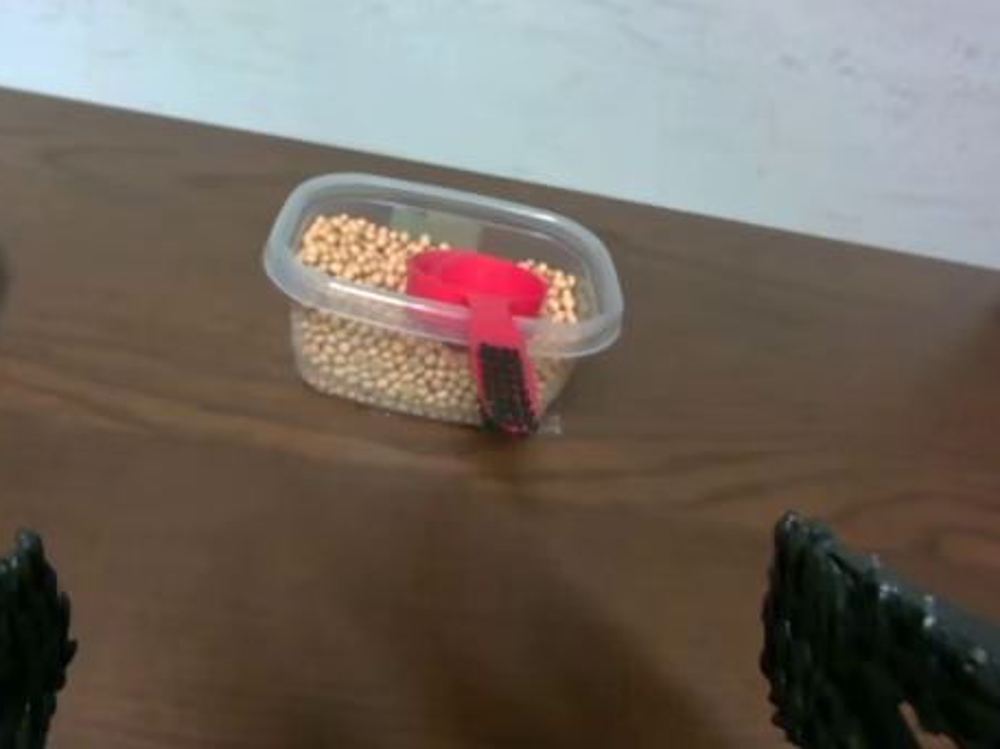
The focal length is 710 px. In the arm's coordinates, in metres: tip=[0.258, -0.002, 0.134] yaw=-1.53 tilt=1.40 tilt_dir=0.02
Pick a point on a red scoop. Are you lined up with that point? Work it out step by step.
Red scoop: at (462, 268)
Spot straight below the gripper: below the image
Error right in the image ≈ 0.040 m
Error up in the image ≈ 0.253 m
Image right, in the arm's axes = (cos(yaw), sin(yaw)) = (cos(-1.53), sin(-1.53)) = (0.041, -0.999)
Image up, in the arm's axes = (-sin(yaw), cos(yaw)) = (0.999, 0.041)
Move = error right · image right + error up · image up = 0.040 · (0.041, -0.999) + 0.253 · (0.999, 0.041) = (0.254, -0.030) m
New position = tip + move = (0.258, -0.002) + (0.254, -0.030) = (0.512, -0.032) m
Distance to move = √(0.254² + (-0.030)²) = 0.256 m
Lined up (within 0.02 m)? 0.256 ≥ 0.02, so no
